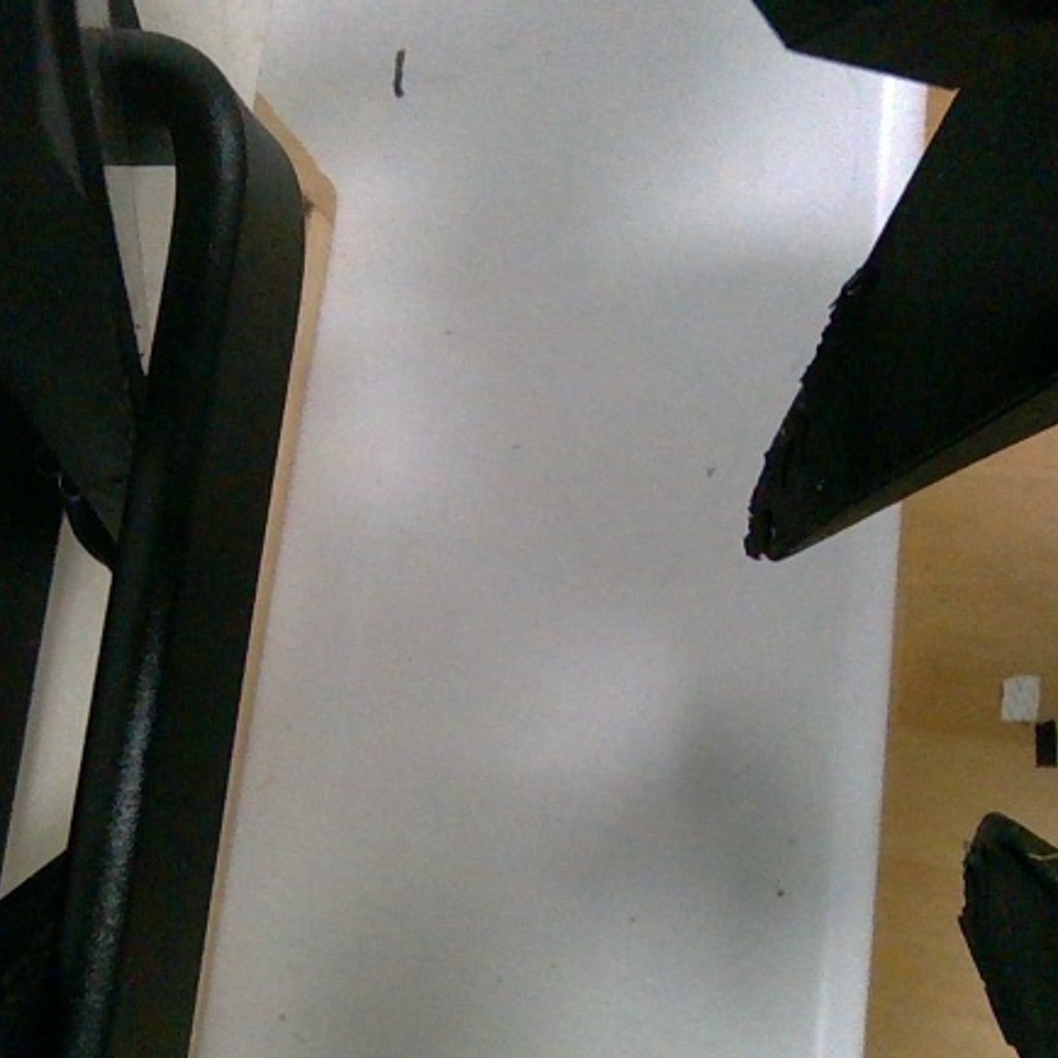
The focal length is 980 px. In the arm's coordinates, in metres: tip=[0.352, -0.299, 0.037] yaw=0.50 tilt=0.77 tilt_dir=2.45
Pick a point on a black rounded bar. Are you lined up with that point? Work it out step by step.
Black rounded bar: at (169, 613)
Where the gripper would land if lowered vertically: (691, 790)
Offset right in the picture ≈ -0.024 m
Offset up in the picture ≈ 0.015 m
Picture right, in the arm's axes = (cos(yaw), sin(yaw)) = (cos(0.50), sin(0.50)) = (0.878, 0.479)
Picture up, in the arm's axes = (-sin(yaw), cos(yaw)) = (-0.479, 0.878)
Move = offset right × picture right + offset up × picture up = -0.024 × (0.878, 0.479) + 0.015 × (-0.479, 0.878) = (-0.028, 0.002) m
Goal = tip + move = (0.352, -0.299) + (-0.028, 0.002) = (0.324, -0.297) m
Length of the move = √((-0.028)² + 0.002²) = 0.028 m
Lined up (within 0.02 m)? 0.028 ≥ 0.02, so no
